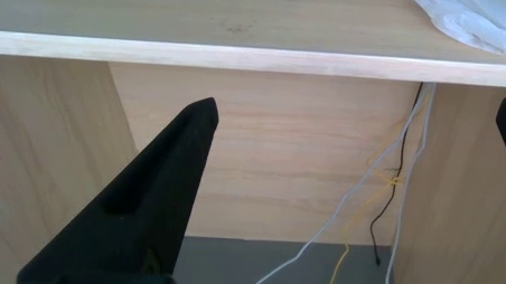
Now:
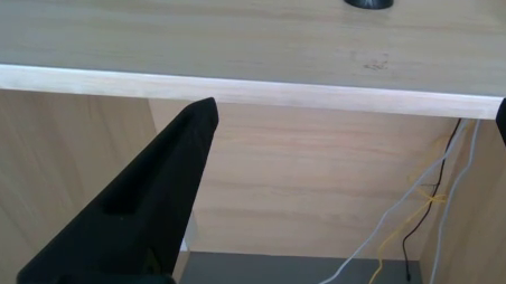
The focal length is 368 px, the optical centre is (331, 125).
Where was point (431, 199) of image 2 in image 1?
[392, 182]
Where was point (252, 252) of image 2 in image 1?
[226, 234]
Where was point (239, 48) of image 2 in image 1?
[119, 14]
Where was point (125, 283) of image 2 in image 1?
on the gripper
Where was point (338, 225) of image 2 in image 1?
[307, 208]
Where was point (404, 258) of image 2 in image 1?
[373, 243]
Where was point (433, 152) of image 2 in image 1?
[393, 136]
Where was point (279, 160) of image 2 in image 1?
[244, 143]
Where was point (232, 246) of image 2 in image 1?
[207, 228]
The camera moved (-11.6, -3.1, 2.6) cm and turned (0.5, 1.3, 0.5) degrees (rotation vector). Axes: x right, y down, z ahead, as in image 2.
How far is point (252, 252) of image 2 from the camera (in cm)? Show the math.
Same point in image 1: (226, 234)
Lens distortion: small
Without the rotation = (226, 234) rotated by (-0.5, -1.3, -0.5) degrees = (218, 239)
Disparity in x = 218 - 252 = -34 px
Pixels from centre = 218 - 331 = -113 px
Depth = (focal length * move right - pixels from centre * move ahead) / disparity = (368 * (-11.6) - (-113) * 2.6) / (-34) = (-4268.8 - (-293.8)) / (-34) = -3975 / (-34) = 116.9 cm
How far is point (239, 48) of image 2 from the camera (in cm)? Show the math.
Same point in image 1: (119, 14)
Lens distortion: small
Without the rotation = (119, 14) rotated by (-0.5, -1.3, -0.5) degrees = (107, 18)
Disparity in x = 107 - 239 = -132 px
Pixels from centre = 107 - 331 = -224 px
Depth = (focal length * move right - pixels from centre * move ahead) / disparity = (368 * (-11.6) - (-224) * 2.6) / (-132) = (-4268.8 - (-582.4)) / (-132) = -3686.4 / (-132) = 27.9 cm
